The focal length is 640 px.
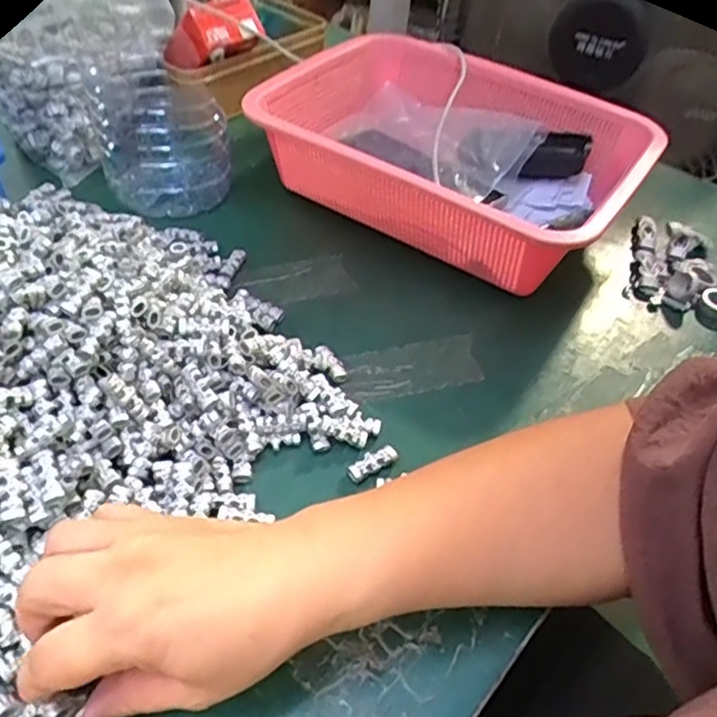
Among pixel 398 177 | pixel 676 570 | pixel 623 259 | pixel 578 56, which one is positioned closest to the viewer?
pixel 676 570

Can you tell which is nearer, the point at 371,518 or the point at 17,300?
the point at 371,518

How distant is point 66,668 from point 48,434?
0.13m

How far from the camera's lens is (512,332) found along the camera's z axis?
46.7 centimetres

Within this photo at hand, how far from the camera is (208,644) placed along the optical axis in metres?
0.24

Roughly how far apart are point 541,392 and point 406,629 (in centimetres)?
18.9

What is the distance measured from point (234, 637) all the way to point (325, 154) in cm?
35.6

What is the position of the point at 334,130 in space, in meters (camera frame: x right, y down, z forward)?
(-0.022, -0.213, 0.596)

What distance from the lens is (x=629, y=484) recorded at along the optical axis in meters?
0.29

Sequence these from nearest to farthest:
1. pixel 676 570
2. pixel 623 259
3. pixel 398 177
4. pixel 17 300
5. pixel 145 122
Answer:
pixel 676 570 < pixel 17 300 < pixel 398 177 < pixel 145 122 < pixel 623 259

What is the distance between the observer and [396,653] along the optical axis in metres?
0.31

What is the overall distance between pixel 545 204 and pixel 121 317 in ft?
1.17

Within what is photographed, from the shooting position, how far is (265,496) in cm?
36.1

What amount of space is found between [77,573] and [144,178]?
360 mm

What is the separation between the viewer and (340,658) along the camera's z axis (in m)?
0.30

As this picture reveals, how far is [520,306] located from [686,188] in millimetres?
288

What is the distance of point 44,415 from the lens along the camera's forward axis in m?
0.34

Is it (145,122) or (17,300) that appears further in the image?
(145,122)

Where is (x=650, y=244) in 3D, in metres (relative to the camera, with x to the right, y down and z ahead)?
(0.251, -0.098, 0.548)

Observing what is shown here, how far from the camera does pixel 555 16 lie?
602 mm

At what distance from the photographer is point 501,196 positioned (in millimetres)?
535

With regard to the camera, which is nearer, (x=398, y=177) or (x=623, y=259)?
(x=398, y=177)

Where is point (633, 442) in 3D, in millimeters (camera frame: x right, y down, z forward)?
(126, 38, 292)
